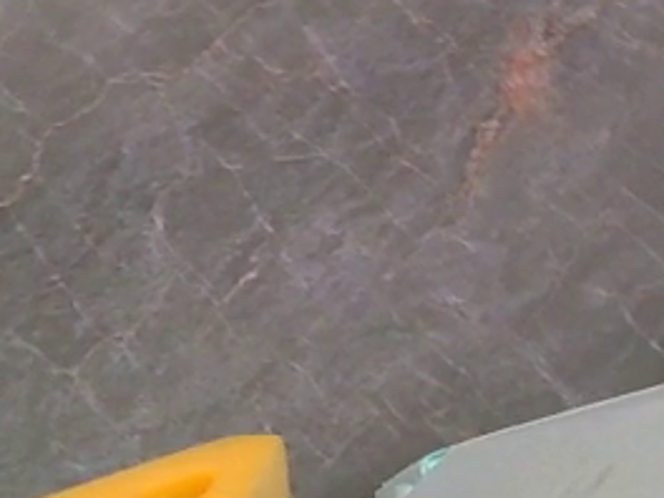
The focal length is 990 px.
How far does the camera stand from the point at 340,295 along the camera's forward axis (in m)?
0.189

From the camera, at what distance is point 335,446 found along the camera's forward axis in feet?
0.599

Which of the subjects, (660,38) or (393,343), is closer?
(393,343)

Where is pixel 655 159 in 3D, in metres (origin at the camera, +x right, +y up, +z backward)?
(0.069, 0.019, -0.205)

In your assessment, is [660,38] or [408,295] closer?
[408,295]

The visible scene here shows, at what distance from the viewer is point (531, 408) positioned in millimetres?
189

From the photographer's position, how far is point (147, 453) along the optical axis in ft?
0.585

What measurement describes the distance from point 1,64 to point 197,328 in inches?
2.48

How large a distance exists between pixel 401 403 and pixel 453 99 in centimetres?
6.2

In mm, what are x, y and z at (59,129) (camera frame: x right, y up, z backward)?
(-51, 23, -190)

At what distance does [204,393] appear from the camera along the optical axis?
0.182 m

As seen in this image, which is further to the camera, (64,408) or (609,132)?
(609,132)

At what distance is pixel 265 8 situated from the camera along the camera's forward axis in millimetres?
202

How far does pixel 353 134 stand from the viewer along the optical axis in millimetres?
197

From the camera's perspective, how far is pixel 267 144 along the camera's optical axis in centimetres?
19.5

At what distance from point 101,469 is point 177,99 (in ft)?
0.225

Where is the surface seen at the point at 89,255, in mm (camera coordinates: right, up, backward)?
(-43, -1, -185)

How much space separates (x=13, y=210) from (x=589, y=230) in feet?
0.363

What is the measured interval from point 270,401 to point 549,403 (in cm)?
5.2

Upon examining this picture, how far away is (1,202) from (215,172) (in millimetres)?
38

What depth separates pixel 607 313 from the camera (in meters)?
0.195
